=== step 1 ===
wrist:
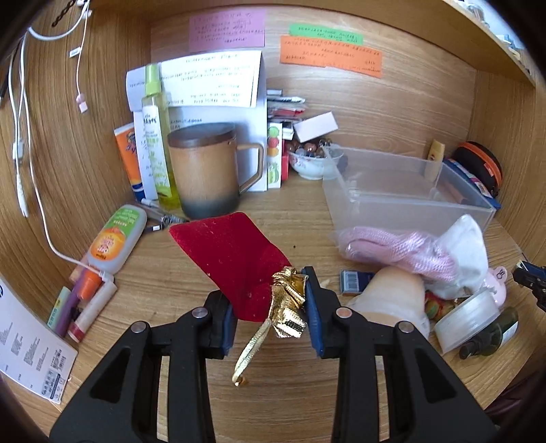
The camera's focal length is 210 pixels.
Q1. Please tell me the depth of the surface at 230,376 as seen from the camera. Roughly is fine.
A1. 5 inches.

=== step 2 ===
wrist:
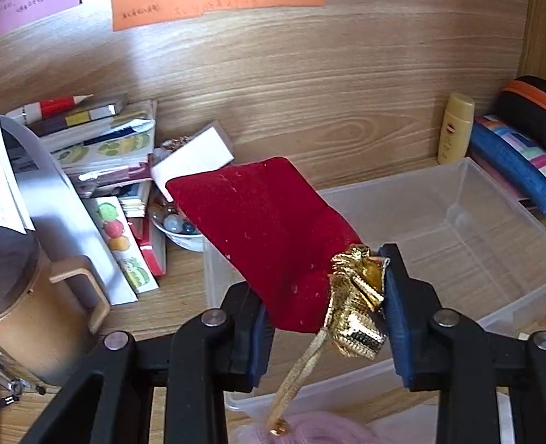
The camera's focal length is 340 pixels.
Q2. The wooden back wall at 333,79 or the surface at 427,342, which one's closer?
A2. The surface at 427,342.

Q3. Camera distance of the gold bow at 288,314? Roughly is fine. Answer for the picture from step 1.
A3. 4 inches.

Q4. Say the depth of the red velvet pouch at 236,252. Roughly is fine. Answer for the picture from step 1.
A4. 5 inches.

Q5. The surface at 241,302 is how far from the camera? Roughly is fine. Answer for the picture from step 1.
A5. 4 inches.

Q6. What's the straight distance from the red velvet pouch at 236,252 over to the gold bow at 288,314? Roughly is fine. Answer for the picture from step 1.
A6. 2 inches.

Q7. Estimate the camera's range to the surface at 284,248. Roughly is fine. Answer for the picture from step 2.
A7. 4 inches.

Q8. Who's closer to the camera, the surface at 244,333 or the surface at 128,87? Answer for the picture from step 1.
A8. The surface at 244,333.

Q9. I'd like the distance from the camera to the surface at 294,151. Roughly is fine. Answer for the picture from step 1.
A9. 13 inches.

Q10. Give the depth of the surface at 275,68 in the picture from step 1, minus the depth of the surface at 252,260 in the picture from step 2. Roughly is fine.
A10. 9 inches.

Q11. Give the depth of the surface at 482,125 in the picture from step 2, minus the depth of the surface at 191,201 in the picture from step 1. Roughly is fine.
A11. 4 inches.

